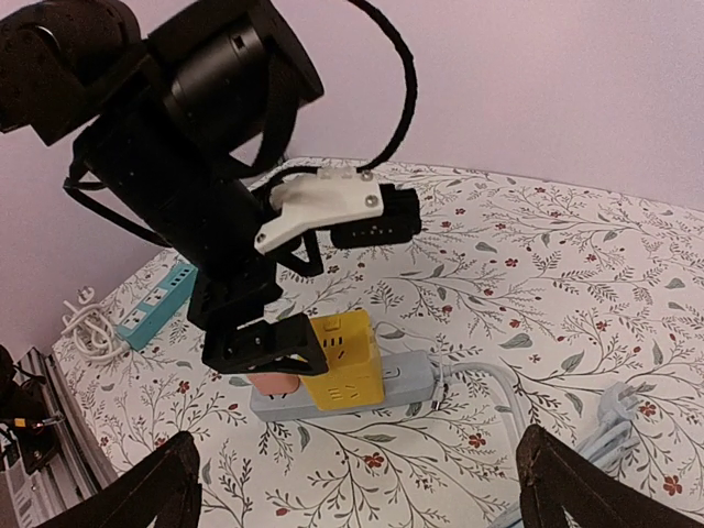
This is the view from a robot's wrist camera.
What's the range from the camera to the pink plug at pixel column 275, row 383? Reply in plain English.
Close to 0.322 m.
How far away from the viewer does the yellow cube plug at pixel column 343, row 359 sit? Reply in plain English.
The camera is 0.278 m from the yellow cube plug at pixel column 343, row 359.
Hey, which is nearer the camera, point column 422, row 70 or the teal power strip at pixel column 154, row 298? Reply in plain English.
Going with the teal power strip at pixel column 154, row 298.
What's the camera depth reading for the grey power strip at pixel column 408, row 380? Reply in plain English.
Close to 0.316 m.
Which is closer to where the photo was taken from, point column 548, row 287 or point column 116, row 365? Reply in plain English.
Point column 548, row 287.
